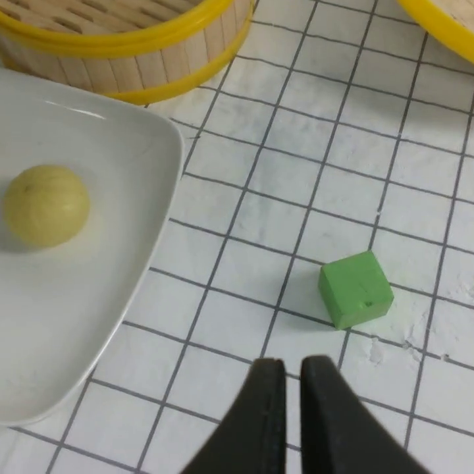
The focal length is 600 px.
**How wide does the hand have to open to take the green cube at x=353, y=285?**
About 4.1 cm.

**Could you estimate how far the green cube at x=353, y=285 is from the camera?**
36.0 cm from the camera.

